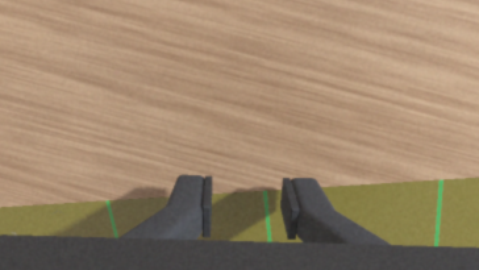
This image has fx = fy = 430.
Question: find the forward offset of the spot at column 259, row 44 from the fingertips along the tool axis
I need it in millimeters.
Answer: Approx. 12 millimeters.

